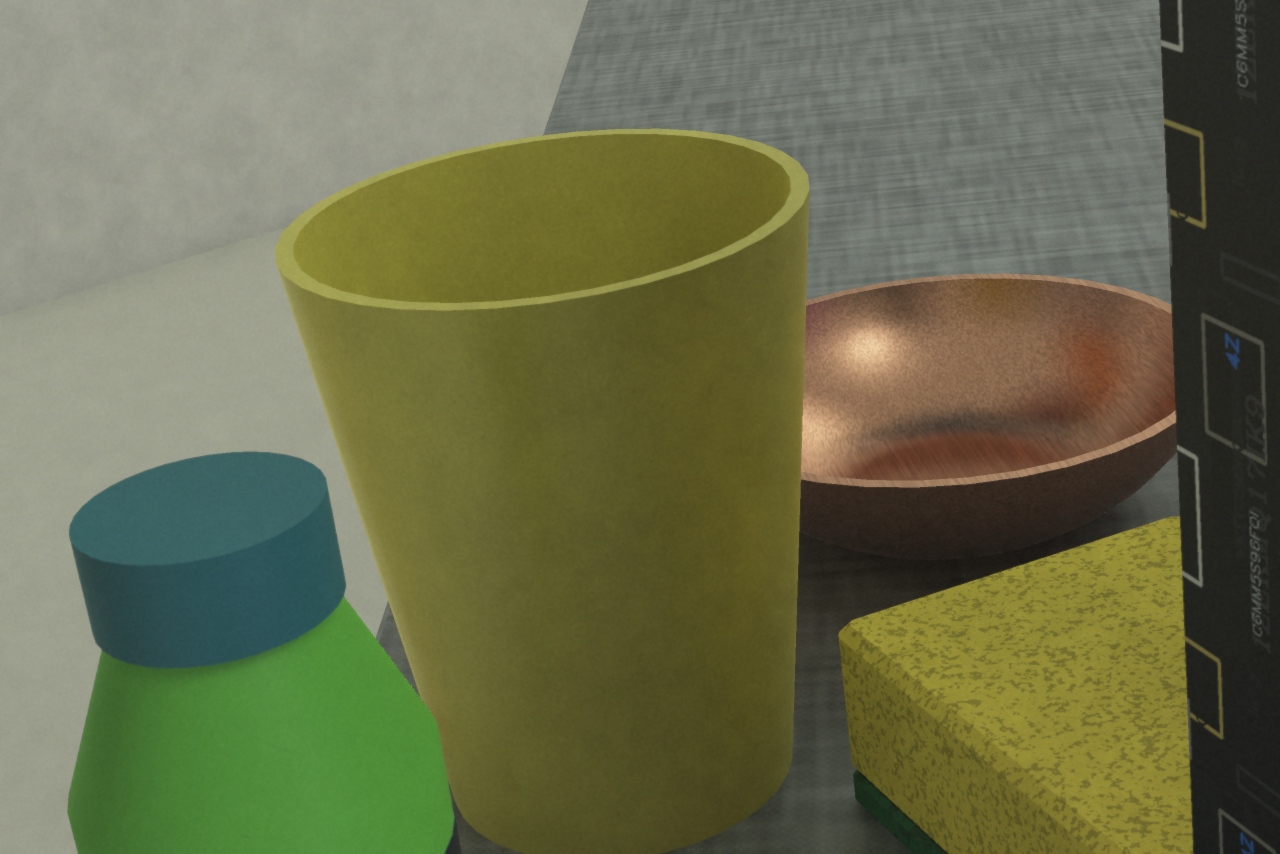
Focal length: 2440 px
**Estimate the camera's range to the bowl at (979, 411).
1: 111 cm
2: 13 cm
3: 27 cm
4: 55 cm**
4: 55 cm

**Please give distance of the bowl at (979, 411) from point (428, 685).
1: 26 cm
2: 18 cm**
2: 18 cm

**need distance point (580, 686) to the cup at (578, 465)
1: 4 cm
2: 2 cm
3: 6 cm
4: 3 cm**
1: 4 cm

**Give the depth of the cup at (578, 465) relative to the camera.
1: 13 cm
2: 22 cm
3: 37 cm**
3: 37 cm

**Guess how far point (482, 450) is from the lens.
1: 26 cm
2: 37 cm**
2: 37 cm

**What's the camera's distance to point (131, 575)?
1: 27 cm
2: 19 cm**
1: 27 cm

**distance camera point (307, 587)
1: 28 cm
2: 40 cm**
1: 28 cm

